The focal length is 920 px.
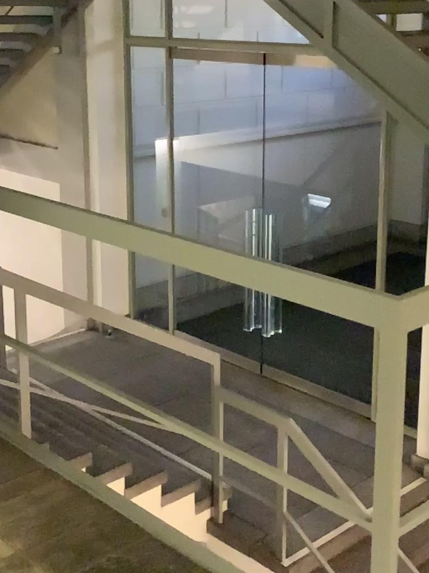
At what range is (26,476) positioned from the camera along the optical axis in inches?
122

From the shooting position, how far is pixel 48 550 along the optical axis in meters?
2.69

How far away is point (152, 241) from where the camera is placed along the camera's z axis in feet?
8.63

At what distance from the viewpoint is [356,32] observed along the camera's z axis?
448 centimetres

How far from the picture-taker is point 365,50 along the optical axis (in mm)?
4445

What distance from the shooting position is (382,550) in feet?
7.17

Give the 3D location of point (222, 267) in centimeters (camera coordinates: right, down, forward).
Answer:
(2, -5, 235)

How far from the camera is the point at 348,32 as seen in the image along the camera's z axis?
4533 mm

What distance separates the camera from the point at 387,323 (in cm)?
208

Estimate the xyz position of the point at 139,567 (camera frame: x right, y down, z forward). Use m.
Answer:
(-0.20, 0.76, 2.61)

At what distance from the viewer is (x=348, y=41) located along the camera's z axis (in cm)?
454

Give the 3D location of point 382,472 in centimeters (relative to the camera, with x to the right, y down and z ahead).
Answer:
(38, 42, 214)
